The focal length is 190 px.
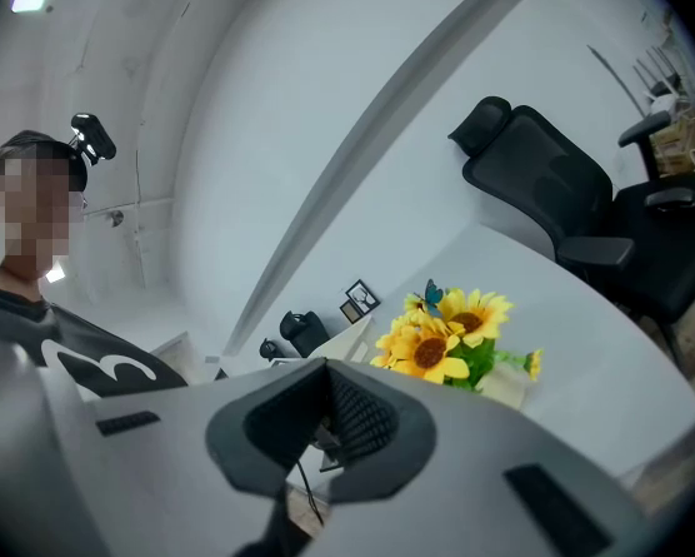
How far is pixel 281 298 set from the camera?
1531 mm

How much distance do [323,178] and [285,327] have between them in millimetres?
1063

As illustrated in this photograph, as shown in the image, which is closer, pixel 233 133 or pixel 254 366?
pixel 233 133

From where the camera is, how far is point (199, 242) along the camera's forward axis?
1547 millimetres

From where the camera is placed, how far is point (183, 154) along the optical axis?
1.24 metres

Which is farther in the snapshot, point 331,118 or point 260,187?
point 260,187

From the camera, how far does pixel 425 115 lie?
2.309ft

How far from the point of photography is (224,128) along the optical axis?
98.0cm

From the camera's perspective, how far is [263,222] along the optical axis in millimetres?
1143

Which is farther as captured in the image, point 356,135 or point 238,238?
point 238,238

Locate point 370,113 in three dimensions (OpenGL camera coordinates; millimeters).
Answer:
(119, 781, -717)

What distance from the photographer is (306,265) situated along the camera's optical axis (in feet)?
4.27

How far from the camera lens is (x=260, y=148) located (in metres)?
0.95

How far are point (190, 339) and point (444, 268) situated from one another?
3259mm

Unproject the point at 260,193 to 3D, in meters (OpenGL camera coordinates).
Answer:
(-0.553, 0.541, -1.069)

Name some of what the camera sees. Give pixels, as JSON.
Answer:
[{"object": "flowers", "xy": [446, 339]}]

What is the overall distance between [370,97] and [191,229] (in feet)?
6.38

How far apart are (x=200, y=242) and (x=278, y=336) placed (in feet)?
3.96
